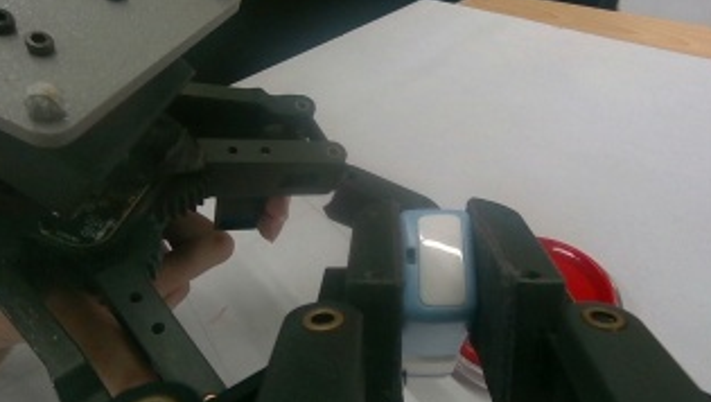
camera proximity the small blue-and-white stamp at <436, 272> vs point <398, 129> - The small blue-and-white stamp at <436, 272>.
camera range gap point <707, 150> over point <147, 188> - 0.132 meters.
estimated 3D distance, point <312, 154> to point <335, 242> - 0.131 meters.
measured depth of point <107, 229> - 0.129 meters.
